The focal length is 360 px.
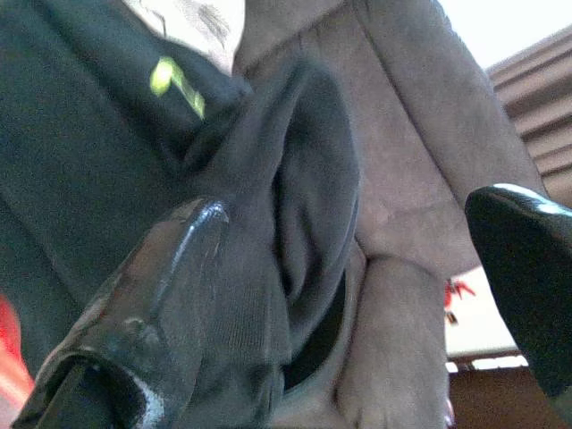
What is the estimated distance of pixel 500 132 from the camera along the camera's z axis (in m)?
0.96

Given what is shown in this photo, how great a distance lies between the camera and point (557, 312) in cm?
7.0

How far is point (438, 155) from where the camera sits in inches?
38.81

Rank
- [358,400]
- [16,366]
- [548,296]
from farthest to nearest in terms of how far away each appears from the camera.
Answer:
[358,400]
[16,366]
[548,296]

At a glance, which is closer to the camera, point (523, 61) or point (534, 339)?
point (534, 339)

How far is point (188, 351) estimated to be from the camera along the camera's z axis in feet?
0.22

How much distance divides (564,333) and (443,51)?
3.310 feet

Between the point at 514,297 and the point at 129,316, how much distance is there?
3.16 inches

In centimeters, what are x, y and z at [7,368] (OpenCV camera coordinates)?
(-29.5, 16.8, 38.1)

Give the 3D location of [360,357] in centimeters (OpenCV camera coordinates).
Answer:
(17.4, 34.6, 84.0)

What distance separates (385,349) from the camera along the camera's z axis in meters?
0.85

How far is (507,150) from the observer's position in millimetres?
966

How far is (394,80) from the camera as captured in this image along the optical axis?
36.90 inches

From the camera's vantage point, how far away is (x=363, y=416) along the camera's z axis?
0.77 meters

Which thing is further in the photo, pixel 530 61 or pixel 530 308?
pixel 530 61

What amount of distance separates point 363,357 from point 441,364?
9.31 inches

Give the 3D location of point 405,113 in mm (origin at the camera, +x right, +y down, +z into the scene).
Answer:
(316, -257, 957)

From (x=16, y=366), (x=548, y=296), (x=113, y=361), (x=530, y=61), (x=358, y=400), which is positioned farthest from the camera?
(x=530, y=61)

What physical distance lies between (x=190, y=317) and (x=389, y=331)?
2.956ft

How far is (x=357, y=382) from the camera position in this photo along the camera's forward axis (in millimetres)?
803

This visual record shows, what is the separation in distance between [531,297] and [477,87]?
1026 mm

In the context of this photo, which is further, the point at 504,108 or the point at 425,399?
the point at 504,108

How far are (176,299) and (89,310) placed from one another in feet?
0.04
